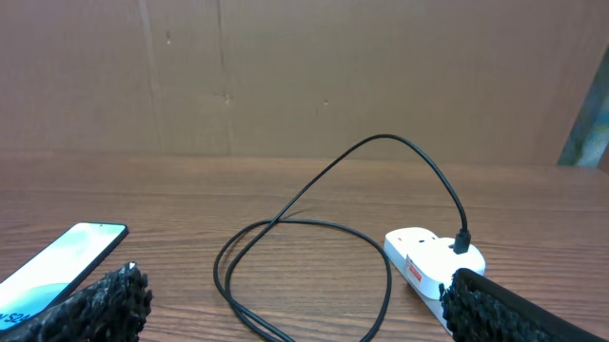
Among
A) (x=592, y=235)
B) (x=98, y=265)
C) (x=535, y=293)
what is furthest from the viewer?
(x=592, y=235)

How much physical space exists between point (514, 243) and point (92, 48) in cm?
76.6

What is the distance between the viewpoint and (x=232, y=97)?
0.600 meters

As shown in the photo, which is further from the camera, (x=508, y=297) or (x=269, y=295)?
(x=269, y=295)

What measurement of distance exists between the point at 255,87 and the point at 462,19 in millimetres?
383

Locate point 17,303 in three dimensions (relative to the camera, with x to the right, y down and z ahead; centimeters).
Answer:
(-27.6, 13.0, 29.7)

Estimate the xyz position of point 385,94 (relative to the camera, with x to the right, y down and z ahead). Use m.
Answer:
(0.159, -0.142, 0.582)

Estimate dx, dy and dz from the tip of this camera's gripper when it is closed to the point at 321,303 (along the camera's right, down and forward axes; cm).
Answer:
(2.0, 10.1, 21.7)

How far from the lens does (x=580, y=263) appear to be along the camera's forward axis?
36.7 cm

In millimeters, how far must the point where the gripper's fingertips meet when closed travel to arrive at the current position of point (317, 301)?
241

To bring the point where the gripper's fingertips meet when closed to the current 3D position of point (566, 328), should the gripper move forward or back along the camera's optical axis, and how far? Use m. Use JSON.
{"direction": "back", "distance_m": 0.035}

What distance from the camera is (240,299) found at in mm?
314

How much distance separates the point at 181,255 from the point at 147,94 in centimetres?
37.8

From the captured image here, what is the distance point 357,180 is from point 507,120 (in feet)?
1.056

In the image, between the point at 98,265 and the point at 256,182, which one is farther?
the point at 256,182

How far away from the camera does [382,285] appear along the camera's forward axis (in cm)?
33.3

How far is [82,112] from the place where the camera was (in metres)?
0.628

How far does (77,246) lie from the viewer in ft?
1.222

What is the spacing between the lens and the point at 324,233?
0.415 m

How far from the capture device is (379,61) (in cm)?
55.8

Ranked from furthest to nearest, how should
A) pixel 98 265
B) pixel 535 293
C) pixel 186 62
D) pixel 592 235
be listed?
1. pixel 186 62
2. pixel 592 235
3. pixel 98 265
4. pixel 535 293

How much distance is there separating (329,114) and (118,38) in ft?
1.370

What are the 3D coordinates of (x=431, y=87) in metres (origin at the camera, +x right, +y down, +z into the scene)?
(0.241, -0.153, 0.572)

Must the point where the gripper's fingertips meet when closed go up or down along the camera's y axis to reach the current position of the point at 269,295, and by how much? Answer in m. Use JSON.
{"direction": "down", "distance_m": 0.096}

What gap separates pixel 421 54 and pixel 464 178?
9.39 inches

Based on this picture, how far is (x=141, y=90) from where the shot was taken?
1.979ft
